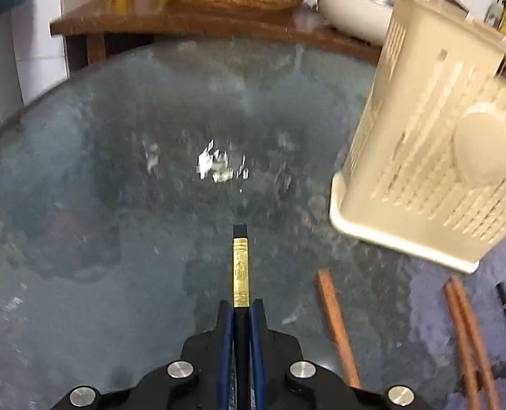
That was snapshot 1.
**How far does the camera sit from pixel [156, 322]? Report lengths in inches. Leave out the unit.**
5.8

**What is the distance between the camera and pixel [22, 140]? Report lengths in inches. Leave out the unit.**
9.1

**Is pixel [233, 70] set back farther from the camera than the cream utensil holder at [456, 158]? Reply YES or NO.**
YES

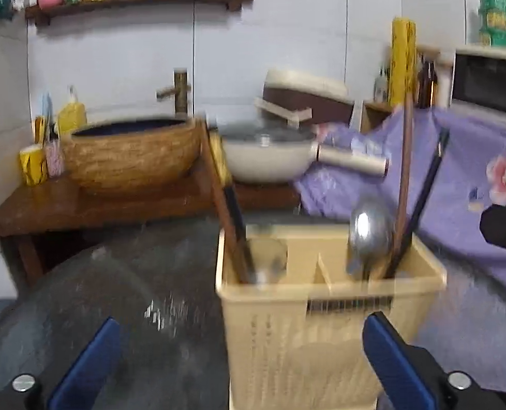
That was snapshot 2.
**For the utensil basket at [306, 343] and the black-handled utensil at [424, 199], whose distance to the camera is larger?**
black-handled utensil

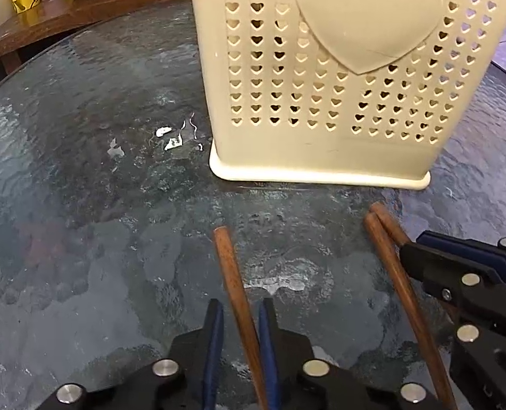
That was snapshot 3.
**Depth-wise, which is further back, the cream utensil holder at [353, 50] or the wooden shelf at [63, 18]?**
wooden shelf

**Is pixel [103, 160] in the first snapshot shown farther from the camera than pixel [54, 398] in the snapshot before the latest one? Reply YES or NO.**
YES

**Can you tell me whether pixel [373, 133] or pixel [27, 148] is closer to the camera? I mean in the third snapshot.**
pixel [373, 133]

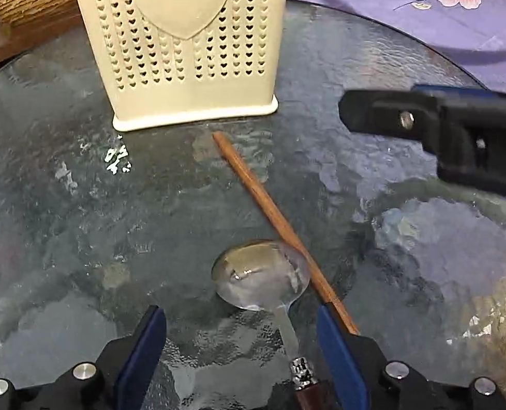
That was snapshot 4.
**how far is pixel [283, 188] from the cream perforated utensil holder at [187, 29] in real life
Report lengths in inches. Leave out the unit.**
4.8

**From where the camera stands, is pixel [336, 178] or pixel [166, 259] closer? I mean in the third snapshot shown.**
pixel [166, 259]

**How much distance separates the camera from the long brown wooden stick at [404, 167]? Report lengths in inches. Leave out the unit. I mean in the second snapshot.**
8.9

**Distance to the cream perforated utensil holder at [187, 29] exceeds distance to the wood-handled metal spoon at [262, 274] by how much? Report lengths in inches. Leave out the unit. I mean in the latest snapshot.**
1.0

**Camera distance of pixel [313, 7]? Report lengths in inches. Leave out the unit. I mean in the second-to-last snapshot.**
3.8

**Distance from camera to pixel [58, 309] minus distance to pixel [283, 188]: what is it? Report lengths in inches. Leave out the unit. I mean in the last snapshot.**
-2.3

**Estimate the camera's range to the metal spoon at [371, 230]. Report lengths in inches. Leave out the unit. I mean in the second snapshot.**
8.7

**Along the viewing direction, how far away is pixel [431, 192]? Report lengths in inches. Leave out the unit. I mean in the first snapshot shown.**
6.8

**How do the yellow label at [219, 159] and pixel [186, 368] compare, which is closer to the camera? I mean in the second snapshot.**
yellow label at [219, 159]

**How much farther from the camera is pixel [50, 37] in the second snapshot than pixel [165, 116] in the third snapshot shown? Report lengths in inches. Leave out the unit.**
23.5

